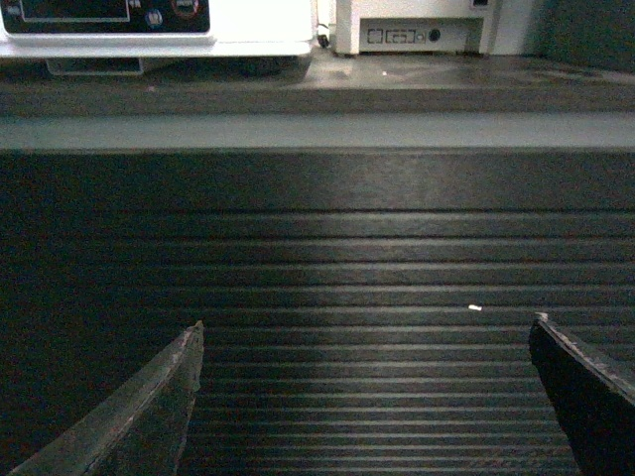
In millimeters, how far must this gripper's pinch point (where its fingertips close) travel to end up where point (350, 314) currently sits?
227

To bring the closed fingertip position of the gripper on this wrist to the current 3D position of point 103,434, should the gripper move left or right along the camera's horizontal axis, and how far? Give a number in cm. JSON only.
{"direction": "left", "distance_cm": 4.6}

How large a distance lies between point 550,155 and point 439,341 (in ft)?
0.564

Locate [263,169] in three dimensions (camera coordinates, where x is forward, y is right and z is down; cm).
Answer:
(26.3, -4.0, -5.1)

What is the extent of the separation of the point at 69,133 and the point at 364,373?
0.294 meters

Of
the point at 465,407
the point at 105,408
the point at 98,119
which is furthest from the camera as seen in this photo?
the point at 465,407

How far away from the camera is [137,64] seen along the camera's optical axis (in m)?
0.286

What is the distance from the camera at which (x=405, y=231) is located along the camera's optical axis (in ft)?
0.938

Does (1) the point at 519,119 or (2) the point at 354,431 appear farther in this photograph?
(2) the point at 354,431

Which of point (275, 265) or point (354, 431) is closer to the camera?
point (275, 265)

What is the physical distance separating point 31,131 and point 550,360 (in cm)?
30.4

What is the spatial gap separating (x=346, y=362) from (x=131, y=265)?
19.6 cm

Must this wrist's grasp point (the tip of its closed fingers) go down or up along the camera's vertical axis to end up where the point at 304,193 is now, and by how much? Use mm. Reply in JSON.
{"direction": "up", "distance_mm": 58}

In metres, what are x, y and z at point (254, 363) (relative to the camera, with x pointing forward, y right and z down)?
(0.358, -0.062, 0.106)

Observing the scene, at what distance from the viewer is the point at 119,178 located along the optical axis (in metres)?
0.265

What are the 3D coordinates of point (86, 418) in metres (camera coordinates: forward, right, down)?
(0.069, -0.041, 0.030)

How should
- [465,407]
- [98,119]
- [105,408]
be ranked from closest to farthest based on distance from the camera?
1. [105,408]
2. [98,119]
3. [465,407]

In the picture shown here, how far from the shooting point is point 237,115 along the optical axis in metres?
0.250

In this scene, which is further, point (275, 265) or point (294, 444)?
point (294, 444)

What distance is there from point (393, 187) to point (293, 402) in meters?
0.238

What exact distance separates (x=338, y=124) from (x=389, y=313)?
0.157 meters

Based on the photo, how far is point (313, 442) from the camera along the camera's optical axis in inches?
16.82

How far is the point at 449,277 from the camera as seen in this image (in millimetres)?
309

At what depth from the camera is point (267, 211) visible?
0.279m

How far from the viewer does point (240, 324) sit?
1.093 feet

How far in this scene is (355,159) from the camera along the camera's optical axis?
0.259 metres

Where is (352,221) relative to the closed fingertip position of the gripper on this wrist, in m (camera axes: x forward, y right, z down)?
(0.181, 0.011, -0.040)
